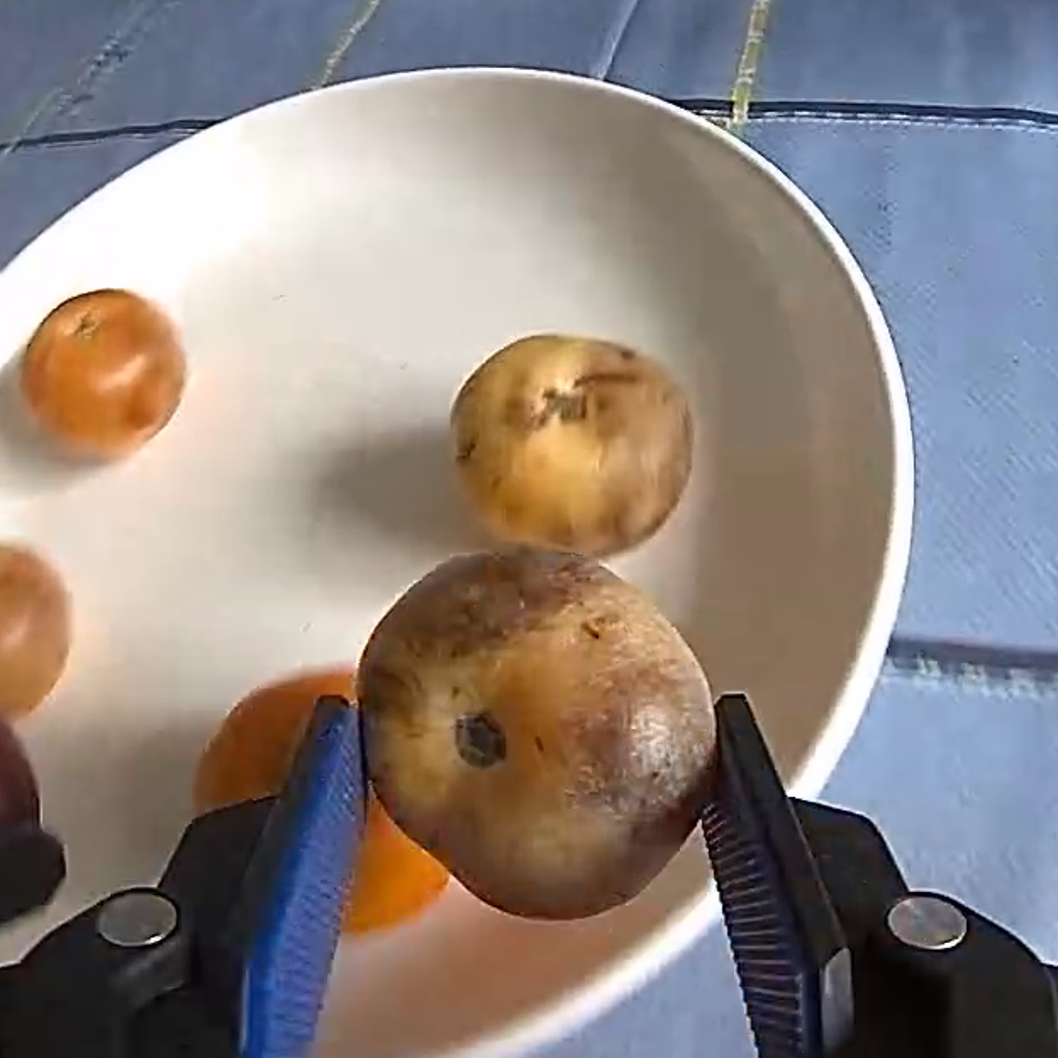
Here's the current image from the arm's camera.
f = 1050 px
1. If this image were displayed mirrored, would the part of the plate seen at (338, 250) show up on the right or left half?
right
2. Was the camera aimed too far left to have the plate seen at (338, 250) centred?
no
